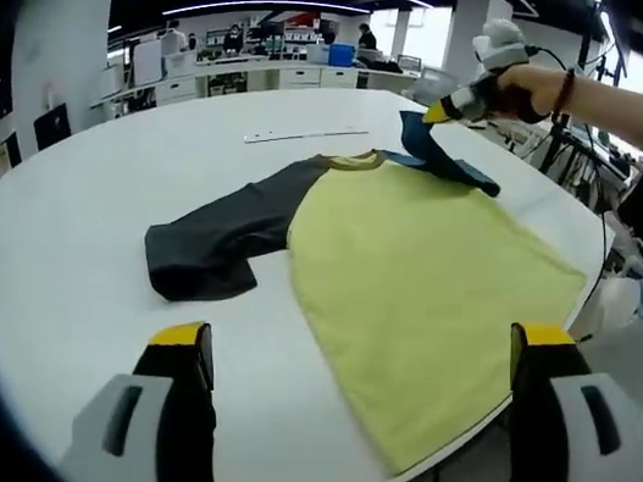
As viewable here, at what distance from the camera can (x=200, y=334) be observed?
93 mm

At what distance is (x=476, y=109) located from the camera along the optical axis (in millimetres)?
250

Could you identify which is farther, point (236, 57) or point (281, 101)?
point (236, 57)

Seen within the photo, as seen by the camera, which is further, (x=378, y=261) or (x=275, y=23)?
(x=275, y=23)

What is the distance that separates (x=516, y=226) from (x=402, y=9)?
22.680ft

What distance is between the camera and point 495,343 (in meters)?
0.188

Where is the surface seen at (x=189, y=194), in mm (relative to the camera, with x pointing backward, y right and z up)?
(-351, -202, 65)

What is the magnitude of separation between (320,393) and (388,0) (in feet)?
23.757

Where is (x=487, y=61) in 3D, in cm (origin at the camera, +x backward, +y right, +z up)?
(-20.9, 19.7, 22.0)

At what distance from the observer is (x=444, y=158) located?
37.2 cm

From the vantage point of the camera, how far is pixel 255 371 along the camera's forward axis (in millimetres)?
181

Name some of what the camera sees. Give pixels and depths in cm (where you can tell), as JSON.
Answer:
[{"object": "table", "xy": [66, 238]}, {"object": "dark grey sleeve", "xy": [219, 243], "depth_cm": 25.7}]

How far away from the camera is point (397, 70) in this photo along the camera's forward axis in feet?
7.729

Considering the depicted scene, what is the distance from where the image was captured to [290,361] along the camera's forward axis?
19.0 cm

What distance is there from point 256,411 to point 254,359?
0.148 feet

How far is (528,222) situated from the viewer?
1.107ft

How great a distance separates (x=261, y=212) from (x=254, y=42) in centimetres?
619.9

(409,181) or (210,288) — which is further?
(409,181)
